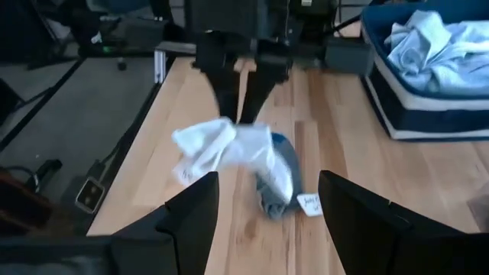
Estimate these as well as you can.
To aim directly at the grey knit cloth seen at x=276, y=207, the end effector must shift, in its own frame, down.
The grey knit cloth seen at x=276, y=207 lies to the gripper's right.
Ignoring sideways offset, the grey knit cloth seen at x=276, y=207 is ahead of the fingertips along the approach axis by 21.7 centimetres.
